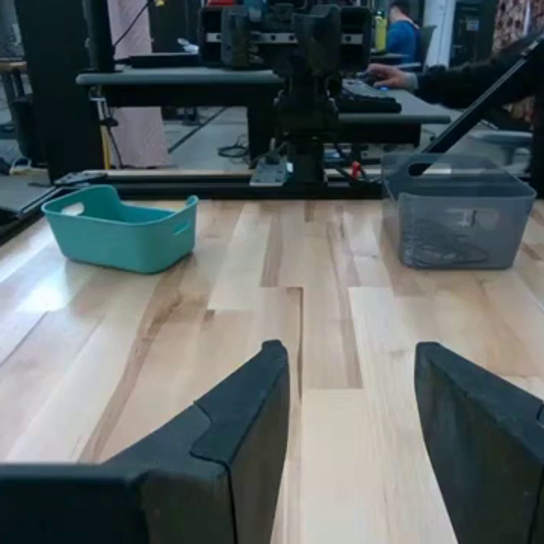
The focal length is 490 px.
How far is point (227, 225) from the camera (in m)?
0.632
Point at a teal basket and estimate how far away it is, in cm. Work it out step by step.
Pixel: (132, 239)
Endpoints: (48, 220), (195, 238)
Span in pixels = √((195 − 48)² + (238 − 220)²) = 148 px
Physical span ≈ 15.1 cm
Distance = focal length × physical span / span in pixels = 490 × 15.1 / 148 = 50.0 cm
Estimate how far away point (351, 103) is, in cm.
105.5
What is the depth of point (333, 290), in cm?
47.7
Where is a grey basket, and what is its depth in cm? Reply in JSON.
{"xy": [458, 209], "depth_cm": 48.1}
